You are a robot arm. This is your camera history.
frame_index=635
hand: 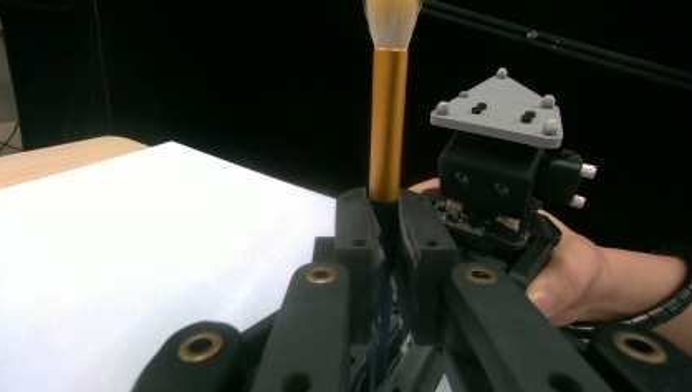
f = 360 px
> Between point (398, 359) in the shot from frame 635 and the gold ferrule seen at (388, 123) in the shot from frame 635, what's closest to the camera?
the gold ferrule seen at (388, 123) in the shot from frame 635
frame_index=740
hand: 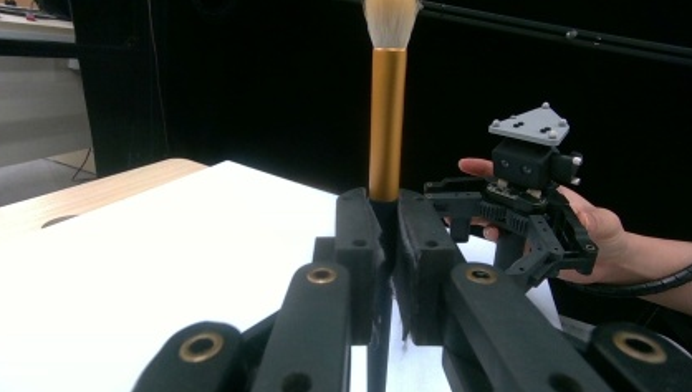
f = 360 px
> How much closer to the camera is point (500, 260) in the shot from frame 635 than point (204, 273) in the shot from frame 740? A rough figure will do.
16 cm
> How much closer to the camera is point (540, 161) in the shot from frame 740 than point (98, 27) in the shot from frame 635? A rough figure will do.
87 cm
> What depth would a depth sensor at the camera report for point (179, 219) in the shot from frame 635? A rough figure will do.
37 cm
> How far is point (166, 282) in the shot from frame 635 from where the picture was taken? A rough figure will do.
28 cm
